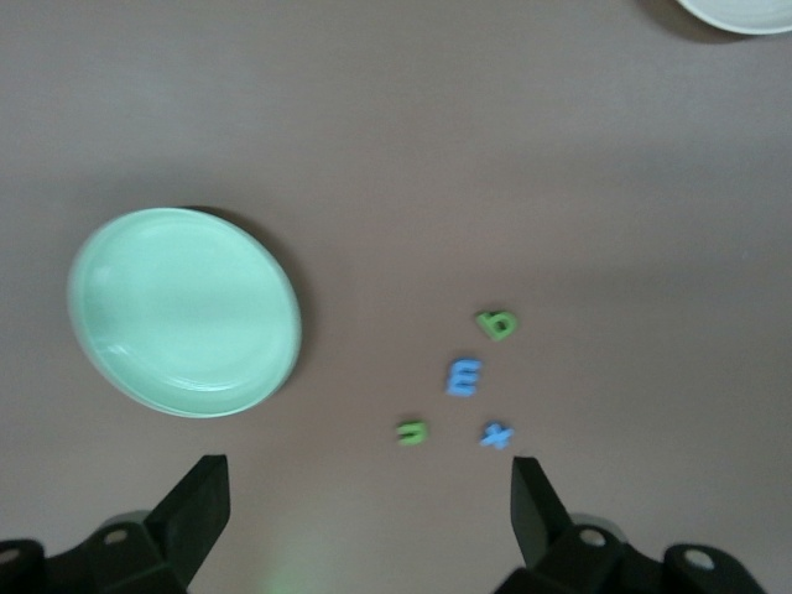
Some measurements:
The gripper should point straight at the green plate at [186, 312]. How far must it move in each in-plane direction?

18.8 cm to the left, then 2.8 cm up.

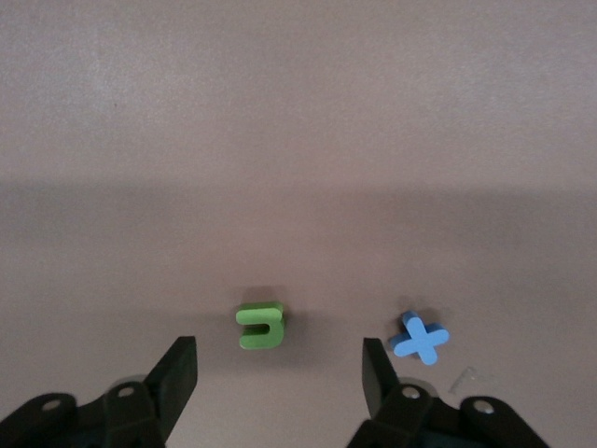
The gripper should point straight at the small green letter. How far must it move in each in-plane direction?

1.0 cm to the left, then 1.4 cm up.

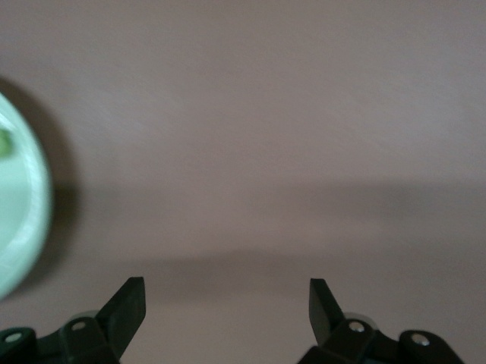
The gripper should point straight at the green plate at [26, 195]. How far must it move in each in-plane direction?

16.8 cm to the left, then 4.8 cm up.

